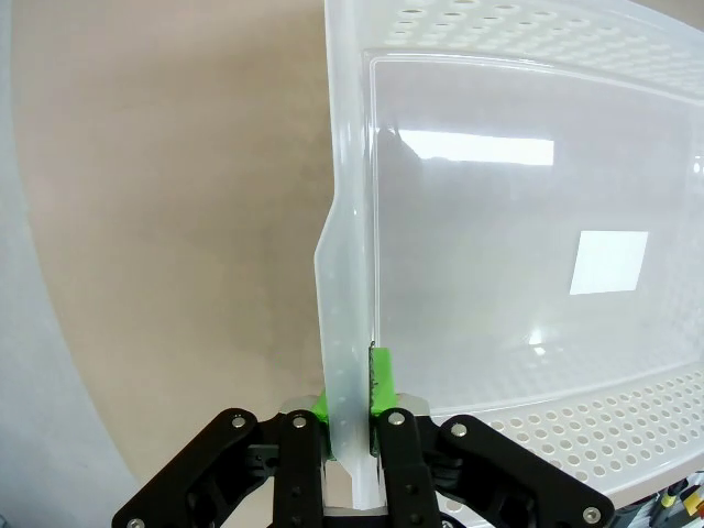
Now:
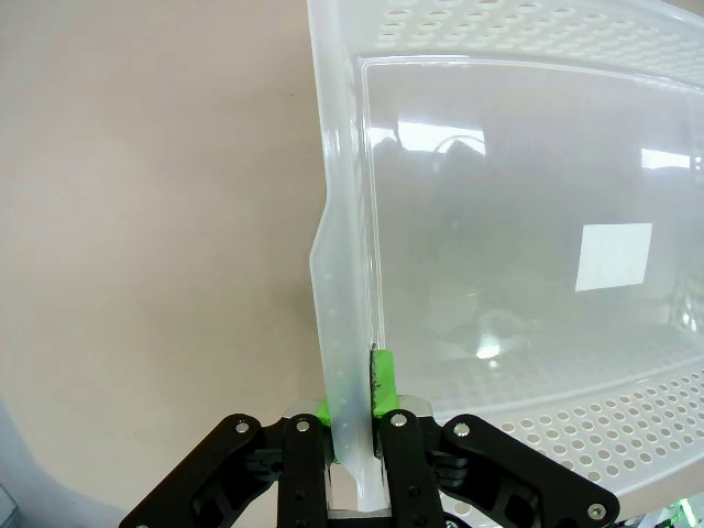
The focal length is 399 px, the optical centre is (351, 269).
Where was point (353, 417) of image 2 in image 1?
moved
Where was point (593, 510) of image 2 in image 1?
on the gripper
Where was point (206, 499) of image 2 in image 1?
on the gripper
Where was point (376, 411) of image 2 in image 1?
on the gripper
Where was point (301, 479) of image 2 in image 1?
on the gripper
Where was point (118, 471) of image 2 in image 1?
out of view
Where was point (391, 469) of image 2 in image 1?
on the gripper
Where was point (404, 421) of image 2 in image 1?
on the gripper
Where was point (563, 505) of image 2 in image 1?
on the gripper
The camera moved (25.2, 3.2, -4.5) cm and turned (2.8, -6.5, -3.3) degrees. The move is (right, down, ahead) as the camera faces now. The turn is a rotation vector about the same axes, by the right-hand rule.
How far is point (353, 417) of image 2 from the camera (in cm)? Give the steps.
Same point in image 1: it moved, so can't triangulate
Depth ≈ 11.3 cm
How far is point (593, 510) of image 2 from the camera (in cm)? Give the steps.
Same point in image 1: it moves with the camera, so can't triangulate
Depth ≈ 6.2 cm
